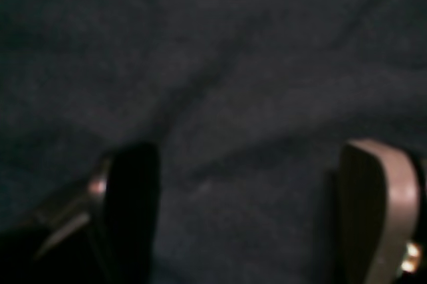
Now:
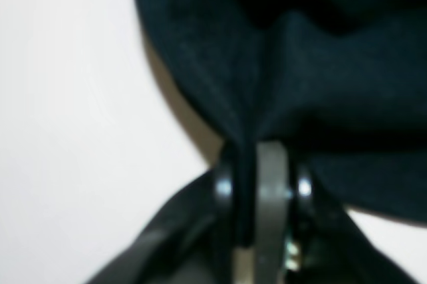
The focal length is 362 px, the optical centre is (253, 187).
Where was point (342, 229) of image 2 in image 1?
on the gripper
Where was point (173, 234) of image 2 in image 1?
on the gripper
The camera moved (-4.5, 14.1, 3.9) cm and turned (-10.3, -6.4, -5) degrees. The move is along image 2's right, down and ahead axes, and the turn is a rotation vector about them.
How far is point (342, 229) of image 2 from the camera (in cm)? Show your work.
Match in image 1: it moves with the camera, so can't triangulate
Depth by eye ~ 8.3 cm
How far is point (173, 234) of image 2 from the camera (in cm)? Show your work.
Match in image 1: it moves with the camera, so can't triangulate
Depth by eye ~ 8.0 cm
